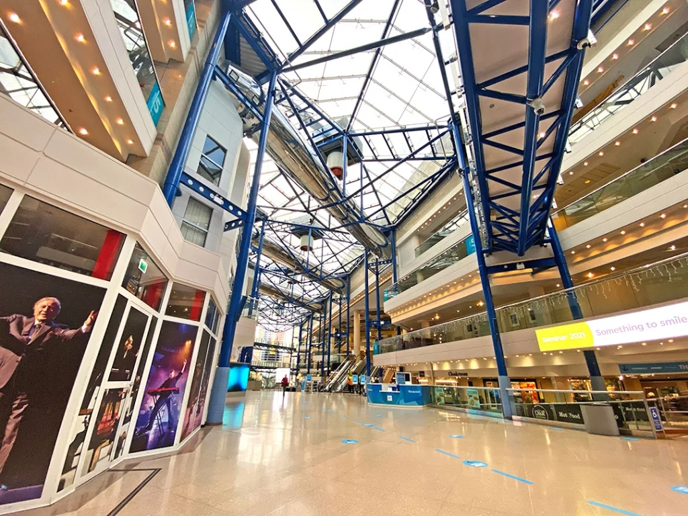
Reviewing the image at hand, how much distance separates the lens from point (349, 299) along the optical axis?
3688 cm

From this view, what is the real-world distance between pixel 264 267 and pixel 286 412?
97.4 ft

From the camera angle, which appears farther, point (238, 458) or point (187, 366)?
point (187, 366)

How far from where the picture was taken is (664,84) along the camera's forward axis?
1007cm

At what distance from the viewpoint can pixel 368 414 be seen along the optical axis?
12.1m

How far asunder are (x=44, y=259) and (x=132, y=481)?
10.2ft

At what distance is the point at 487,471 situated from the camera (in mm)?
4246

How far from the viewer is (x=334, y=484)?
12.1 ft

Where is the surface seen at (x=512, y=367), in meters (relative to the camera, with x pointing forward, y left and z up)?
(14.96, -9.07, -5.92)

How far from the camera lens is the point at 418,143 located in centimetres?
2103

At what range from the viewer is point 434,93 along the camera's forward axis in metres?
16.6

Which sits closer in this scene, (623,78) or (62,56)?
(62,56)

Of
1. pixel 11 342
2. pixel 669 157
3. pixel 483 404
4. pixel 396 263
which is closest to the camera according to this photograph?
pixel 11 342

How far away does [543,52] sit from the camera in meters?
4.36

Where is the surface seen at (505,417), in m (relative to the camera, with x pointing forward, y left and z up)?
(10.98, -6.40, -6.32)

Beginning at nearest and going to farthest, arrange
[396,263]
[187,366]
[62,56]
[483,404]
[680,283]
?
[62,56]
[187,366]
[680,283]
[483,404]
[396,263]

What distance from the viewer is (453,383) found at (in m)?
21.6

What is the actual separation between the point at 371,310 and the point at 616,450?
31880 millimetres

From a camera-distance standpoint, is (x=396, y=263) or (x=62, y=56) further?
(x=396, y=263)

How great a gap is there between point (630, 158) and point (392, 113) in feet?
41.4

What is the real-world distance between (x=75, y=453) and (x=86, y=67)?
6.01 m

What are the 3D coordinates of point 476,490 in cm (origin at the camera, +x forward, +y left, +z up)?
(350, -166, -292)

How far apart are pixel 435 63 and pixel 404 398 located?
718 inches
